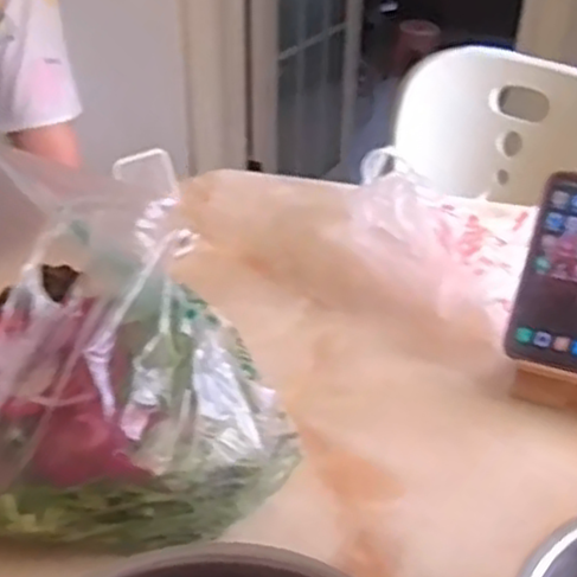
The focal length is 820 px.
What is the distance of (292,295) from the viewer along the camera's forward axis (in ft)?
2.793

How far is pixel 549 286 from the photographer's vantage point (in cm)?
69.1

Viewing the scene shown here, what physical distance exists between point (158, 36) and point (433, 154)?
94.8cm

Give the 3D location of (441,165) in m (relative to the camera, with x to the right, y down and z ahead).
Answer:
(0.261, -0.202, 1.422)

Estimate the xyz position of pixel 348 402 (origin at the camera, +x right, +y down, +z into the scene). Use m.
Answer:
(0.052, 0.098, 0.694)

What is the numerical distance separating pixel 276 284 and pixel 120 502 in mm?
390

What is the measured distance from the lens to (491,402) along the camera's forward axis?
2.314 ft

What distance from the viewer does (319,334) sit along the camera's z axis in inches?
31.09

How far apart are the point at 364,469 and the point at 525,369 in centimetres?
17.4

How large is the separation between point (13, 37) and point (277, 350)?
4.113ft

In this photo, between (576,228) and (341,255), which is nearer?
(576,228)

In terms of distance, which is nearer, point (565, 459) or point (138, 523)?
point (138, 523)

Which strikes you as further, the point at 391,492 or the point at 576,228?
the point at 576,228

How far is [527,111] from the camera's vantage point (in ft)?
4.445

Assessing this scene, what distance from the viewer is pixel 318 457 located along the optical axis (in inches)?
24.64

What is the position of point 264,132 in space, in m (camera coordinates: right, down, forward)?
(-0.058, -0.426, 2.454)

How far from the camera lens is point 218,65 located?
225.2 centimetres

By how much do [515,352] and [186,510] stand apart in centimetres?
32.0

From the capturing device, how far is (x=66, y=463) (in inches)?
20.56

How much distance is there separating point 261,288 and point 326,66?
2.177 meters

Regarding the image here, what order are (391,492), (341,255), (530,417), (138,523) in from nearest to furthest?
1. (138,523)
2. (391,492)
3. (530,417)
4. (341,255)

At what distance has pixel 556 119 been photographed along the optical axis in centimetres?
132.3

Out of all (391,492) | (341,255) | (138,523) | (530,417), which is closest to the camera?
(138,523)
